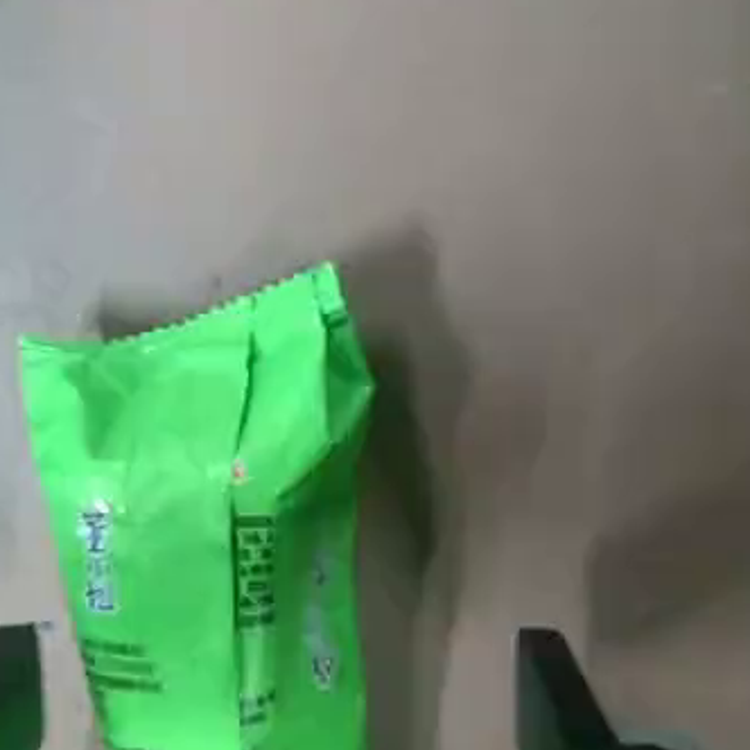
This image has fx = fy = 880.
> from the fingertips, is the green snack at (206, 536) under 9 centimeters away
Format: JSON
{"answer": true}
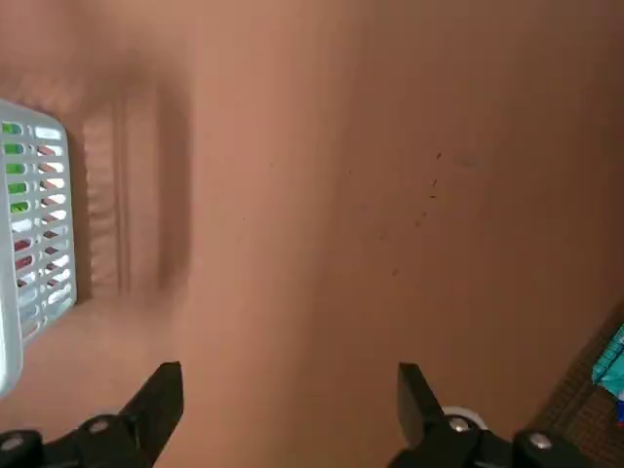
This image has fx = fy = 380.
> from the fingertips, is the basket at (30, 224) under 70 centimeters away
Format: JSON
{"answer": true}
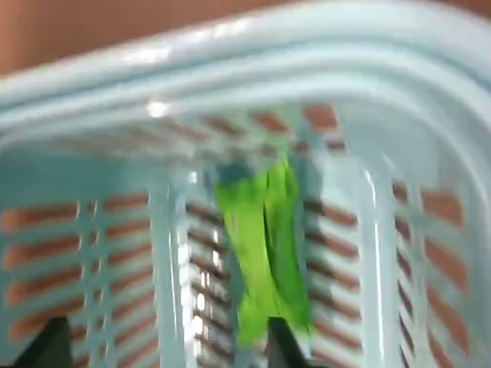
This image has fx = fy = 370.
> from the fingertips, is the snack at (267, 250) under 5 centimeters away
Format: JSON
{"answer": false}
